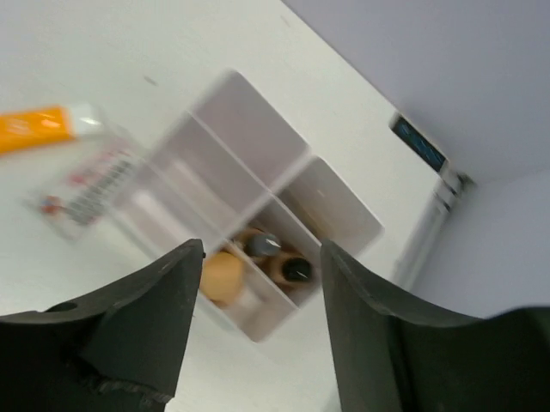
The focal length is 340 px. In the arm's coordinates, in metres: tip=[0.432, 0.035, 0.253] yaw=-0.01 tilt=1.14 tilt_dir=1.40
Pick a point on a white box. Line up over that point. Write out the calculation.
White box: at (249, 112)
Going straight down, the gripper lands at: (206, 267)
Gap right in the image ≈ 0.021 m
Gap up in the image ≈ 0.128 m
Image right, in the arm's axes = (cos(yaw), sin(yaw)) = (cos(-0.01), sin(-0.01)) = (1.000, -0.010)
Image up, in the arm's axes = (-sin(yaw), cos(yaw)) = (0.010, 1.000)
Move = gap right × image right + gap up × image up = 0.021 × (1.000, -0.010) + 0.128 × (0.010, 1.000) = (0.022, 0.128) m
Target = tip + move = (0.432, 0.035) + (0.022, 0.128) = (0.454, 0.163) m
Distance to move = √(0.022² + 0.128²) = 0.130 m
Lined up before the move (within 0.02 m)? 0.130 ≥ 0.02, so no
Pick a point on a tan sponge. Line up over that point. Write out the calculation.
Tan sponge: at (222, 275)
Going straight down, the gripper lands at: (206, 267)
Gap right in the image ≈ 0.014 m
Gap up in the image ≈ -0.006 m
Image right, in the arm's axes = (cos(yaw), sin(yaw)) = (cos(-0.01), sin(-0.01)) = (1.000, -0.010)
Image up, in the arm's axes = (-sin(yaw), cos(yaw)) = (0.010, 1.000)
Move = gap right × image right + gap up × image up = 0.014 × (1.000, -0.010) + (-0.006) × (0.010, 1.000) = (0.014, -0.006) m
Target = tip + move = (0.432, 0.035) + (0.014, -0.006) = (0.446, 0.029) m
Distance to move = √(0.014² + (-0.006)²) = 0.015 m
Lined up before the move (within 0.02 m)? 0.015 < 0.02, so yes
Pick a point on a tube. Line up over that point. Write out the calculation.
Tube: at (39, 130)
Going straight down, the gripper lands at: (206, 267)
Gap right in the image ≈ -0.162 m
Gap up in the image ≈ 0.129 m
Image right, in the arm's axes = (cos(yaw), sin(yaw)) = (cos(-0.01), sin(-0.01)) = (1.000, -0.010)
Image up, in the arm's axes = (-sin(yaw), cos(yaw)) = (0.010, 1.000)
Move = gap right × image right + gap up × image up = -0.162 × (1.000, -0.010) + 0.129 × (0.010, 1.000) = (-0.161, 0.131) m
Target = tip + move = (0.432, 0.035) + (-0.161, 0.131) = (0.271, 0.166) m
Distance to move = √((-0.161)² + 0.131²) = 0.208 m
Lined up before the move (within 0.02 m)? 0.208 ≥ 0.02, so no
